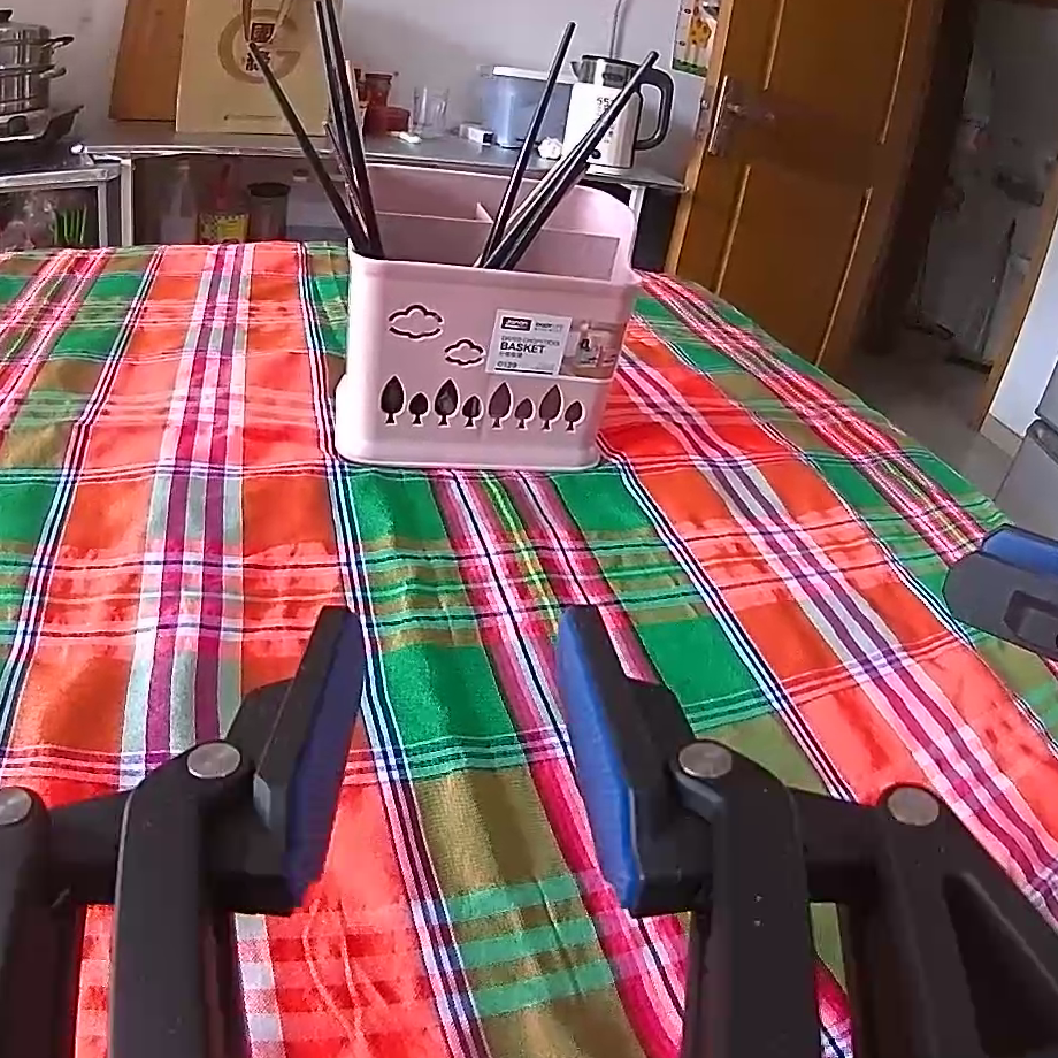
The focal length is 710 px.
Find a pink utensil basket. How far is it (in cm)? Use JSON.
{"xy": [470, 367], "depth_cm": 35.4}
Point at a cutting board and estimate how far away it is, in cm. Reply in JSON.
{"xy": [144, 91], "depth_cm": 132.4}
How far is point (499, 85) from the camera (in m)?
1.425
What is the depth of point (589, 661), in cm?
9.9
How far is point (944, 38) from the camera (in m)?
2.334
